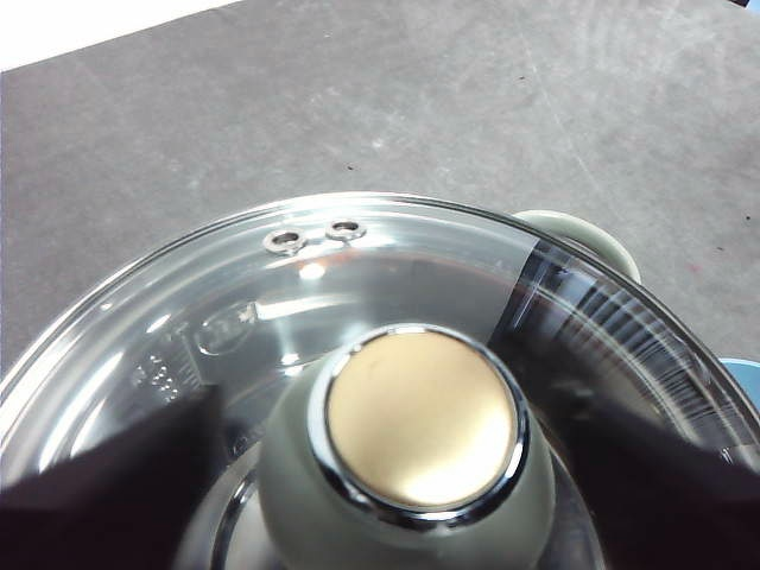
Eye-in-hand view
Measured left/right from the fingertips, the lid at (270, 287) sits 4.4 centimeters to the left.
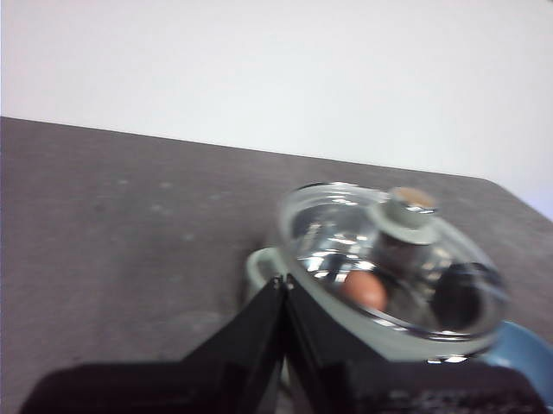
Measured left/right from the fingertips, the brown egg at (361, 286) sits 8.2 centimeters to the right.
